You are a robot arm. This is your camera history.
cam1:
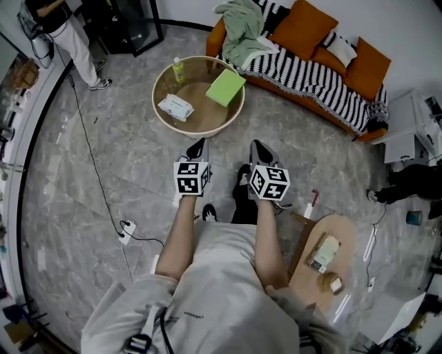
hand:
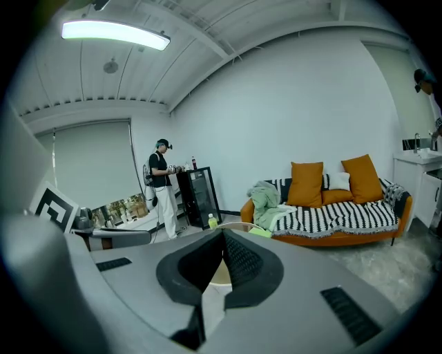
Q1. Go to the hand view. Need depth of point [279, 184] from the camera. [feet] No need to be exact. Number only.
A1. 4

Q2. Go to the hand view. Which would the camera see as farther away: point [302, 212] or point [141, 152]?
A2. point [141, 152]

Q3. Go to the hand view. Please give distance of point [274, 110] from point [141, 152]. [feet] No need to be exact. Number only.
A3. 9

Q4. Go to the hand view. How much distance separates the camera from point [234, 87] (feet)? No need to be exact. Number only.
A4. 5

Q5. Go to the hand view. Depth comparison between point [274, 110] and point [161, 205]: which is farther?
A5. point [161, 205]

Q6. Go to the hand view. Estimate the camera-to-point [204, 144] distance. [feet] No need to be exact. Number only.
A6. 7

